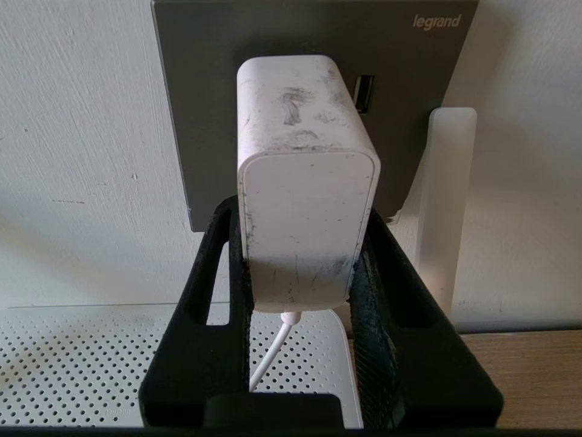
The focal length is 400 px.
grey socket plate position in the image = <200, 91>
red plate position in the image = no red plate in this image
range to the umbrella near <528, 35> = not in the image
